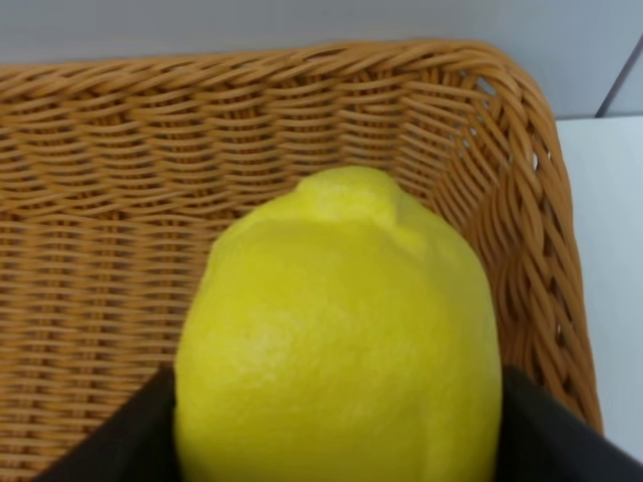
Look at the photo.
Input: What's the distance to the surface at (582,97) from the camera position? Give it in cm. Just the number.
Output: 24.8
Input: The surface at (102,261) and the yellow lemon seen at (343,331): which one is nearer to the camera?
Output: yellow lemon seen at (343,331)
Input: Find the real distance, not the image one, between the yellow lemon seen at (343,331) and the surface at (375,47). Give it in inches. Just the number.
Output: 5.4
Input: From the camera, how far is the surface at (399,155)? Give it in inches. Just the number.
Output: 8.7
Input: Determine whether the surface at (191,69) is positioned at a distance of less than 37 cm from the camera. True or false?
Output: true
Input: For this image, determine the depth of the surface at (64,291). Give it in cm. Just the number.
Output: 24.1
